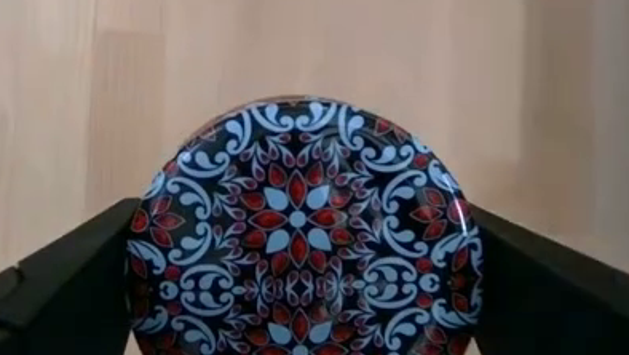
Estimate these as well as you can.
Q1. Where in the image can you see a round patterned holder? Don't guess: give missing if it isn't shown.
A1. (302,258)

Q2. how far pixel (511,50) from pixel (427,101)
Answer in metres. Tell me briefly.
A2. Around 0.067 m, point to point.

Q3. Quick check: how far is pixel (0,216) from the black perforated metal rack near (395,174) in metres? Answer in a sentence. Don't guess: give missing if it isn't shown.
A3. missing

